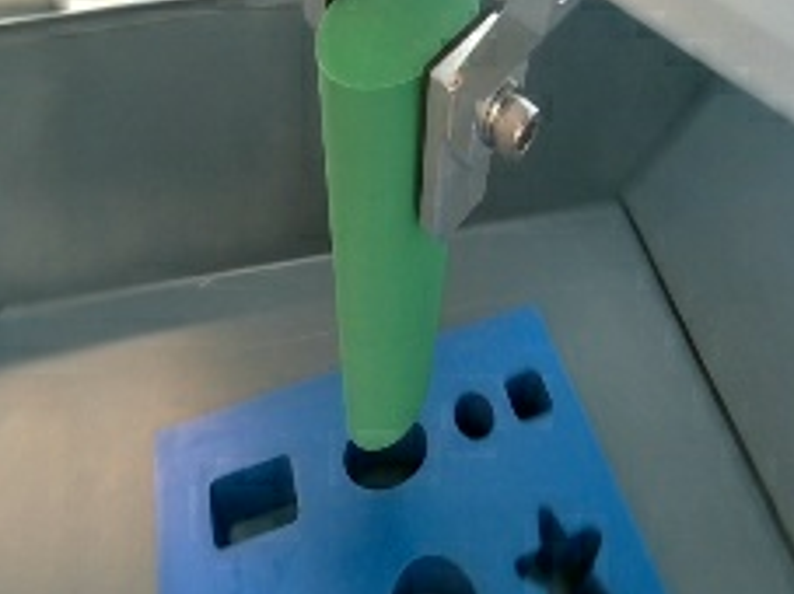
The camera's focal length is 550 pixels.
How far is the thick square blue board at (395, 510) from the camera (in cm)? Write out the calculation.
Actual size ≈ 23.6 cm
Opposite edges: (159, 510), (624, 510)
Size in pixels = 624 - 159 = 465 px
Depth = focal length × actual size / size in pixels = 550 × 23.6 / 465 = 27.9 cm
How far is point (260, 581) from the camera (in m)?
0.26
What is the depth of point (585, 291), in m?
0.40
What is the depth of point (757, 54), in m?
0.07
